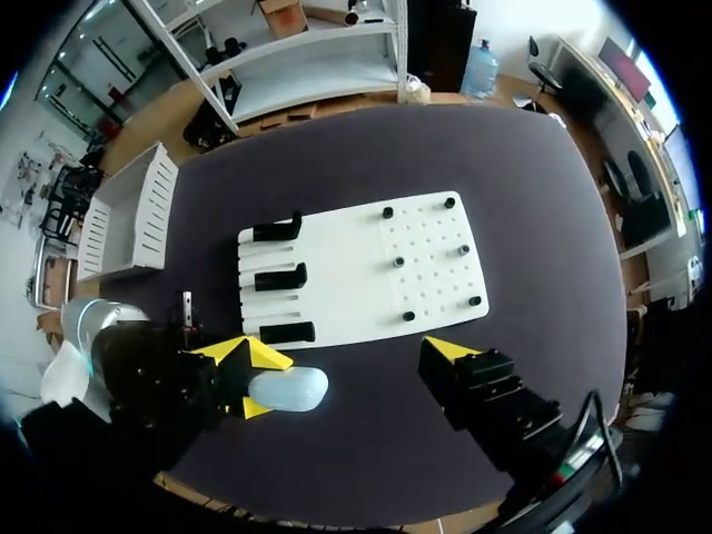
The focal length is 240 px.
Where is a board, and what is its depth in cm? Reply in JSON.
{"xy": [345, 257], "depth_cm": 27.1}
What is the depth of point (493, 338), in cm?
23.0
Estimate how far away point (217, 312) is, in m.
0.29
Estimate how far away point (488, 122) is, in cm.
30.0
